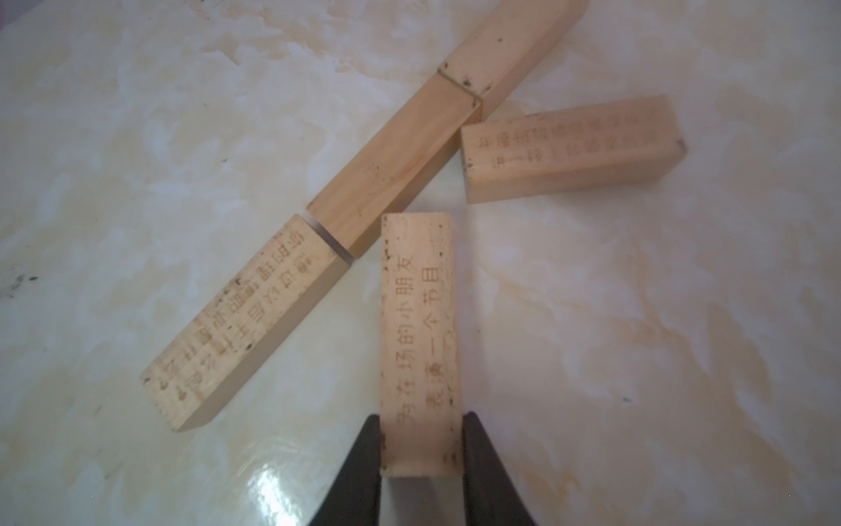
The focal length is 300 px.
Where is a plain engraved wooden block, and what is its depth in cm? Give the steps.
Position in the image: (419, 318)
Endpoints: (381, 345), (457, 344)
Size in pixels = √((457 − 381)² + (345 − 344)²) = 76 px
Physical size ≈ 2.4 cm
Depth = focal length × physical size ÷ size in pixels = 300 × 2.4 ÷ 76 = 9.5 cm
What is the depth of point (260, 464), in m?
0.103
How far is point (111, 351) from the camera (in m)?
0.120
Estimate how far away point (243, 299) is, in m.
0.105
